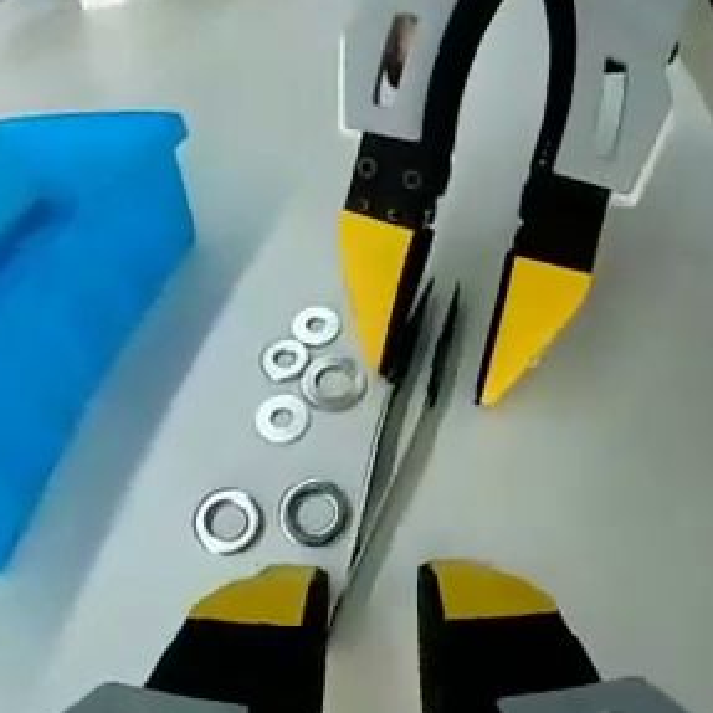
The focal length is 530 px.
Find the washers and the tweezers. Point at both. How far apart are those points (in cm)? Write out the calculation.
Washers: pixel (314, 515), depth ≈ 13.3 cm
Tweezers: pixel (396, 440), depth ≈ 14.6 cm
Difference in the image plane ≈ 2.9 cm
Depth difference = 14.6 - 13.3 = 1.3 cm
Straight-line distance = √(difference in the image plane² + depth difference²) = √(2.9² + 1.3²) = 3.2 cm
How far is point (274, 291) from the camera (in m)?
0.184
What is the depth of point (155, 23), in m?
0.410
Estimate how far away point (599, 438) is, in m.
0.143
